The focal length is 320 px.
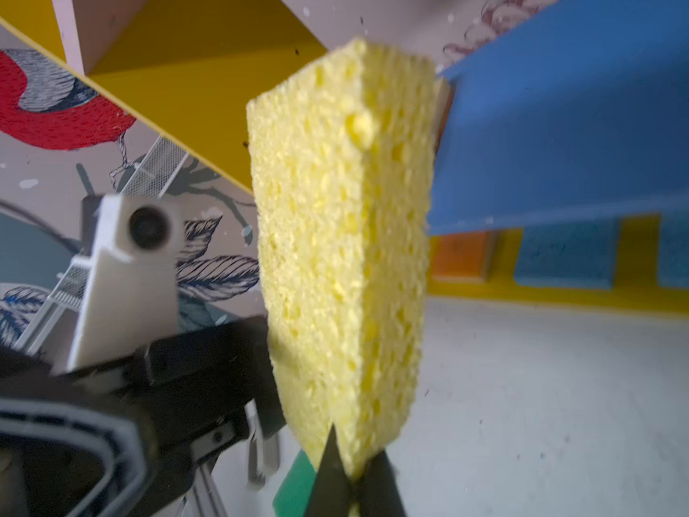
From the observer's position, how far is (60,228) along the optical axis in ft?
1.90

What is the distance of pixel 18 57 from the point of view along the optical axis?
545 mm

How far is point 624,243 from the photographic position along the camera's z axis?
0.26 metres

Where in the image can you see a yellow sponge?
(344, 242)

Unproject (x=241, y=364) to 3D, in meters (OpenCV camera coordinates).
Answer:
(-0.061, 0.058, 0.196)

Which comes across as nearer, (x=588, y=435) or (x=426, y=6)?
(x=588, y=435)

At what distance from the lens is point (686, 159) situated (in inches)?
5.44

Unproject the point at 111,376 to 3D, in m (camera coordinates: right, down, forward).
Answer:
(-0.110, 0.052, 0.157)

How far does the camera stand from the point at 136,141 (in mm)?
635

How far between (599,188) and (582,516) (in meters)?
0.21

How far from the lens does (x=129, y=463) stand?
0.09m

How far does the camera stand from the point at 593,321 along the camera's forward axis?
26.4 centimetres

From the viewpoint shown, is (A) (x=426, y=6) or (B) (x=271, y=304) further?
(A) (x=426, y=6)

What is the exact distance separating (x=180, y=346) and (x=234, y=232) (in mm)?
596

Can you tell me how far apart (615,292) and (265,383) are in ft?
0.89

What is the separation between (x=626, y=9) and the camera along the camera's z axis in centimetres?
19.3

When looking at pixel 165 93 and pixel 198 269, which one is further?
pixel 198 269

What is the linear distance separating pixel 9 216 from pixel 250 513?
59.0cm
